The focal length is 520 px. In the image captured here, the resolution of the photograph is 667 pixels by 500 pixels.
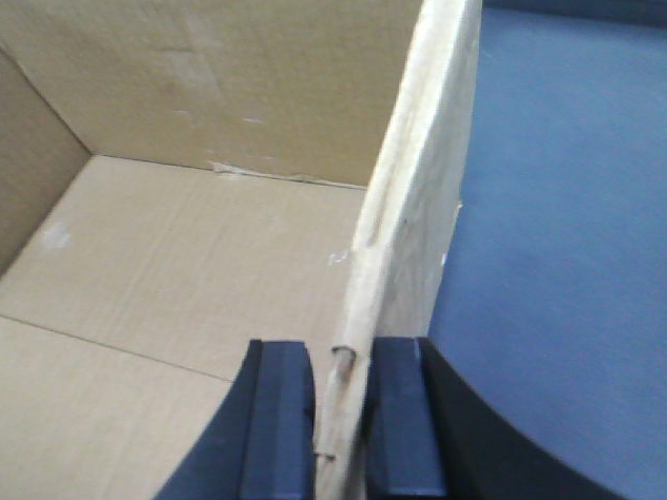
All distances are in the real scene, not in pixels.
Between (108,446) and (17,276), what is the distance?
0.156m

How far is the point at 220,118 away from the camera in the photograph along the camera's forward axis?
0.335 m

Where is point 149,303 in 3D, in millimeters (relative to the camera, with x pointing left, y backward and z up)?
(119, -341, -34)

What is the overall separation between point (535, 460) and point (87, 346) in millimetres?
320

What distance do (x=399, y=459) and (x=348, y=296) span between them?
0.035 metres

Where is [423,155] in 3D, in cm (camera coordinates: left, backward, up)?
(-2.1, -11.8, 2.2)

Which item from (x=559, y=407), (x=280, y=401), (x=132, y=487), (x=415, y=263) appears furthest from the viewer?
(x=559, y=407)

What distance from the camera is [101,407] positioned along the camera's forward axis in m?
0.306

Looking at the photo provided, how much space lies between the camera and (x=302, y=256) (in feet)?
1.109

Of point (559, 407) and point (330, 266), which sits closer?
point (330, 266)

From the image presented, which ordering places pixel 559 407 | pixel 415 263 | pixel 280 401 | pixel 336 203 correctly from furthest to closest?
pixel 559 407 → pixel 336 203 → pixel 415 263 → pixel 280 401

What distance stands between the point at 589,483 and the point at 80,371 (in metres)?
0.320

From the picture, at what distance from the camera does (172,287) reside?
34.3cm

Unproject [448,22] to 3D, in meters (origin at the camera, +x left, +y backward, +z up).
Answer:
(-0.027, -0.123, 0.054)

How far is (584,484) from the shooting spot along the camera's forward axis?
65 millimetres

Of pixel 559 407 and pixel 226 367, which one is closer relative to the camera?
pixel 226 367

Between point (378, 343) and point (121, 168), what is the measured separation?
361 mm

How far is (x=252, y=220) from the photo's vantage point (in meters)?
0.359

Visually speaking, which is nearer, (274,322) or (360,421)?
(360,421)

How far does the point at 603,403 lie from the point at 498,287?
0.430ft

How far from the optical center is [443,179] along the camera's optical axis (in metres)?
0.183

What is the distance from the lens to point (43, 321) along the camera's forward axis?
1.146 ft

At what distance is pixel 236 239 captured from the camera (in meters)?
0.354
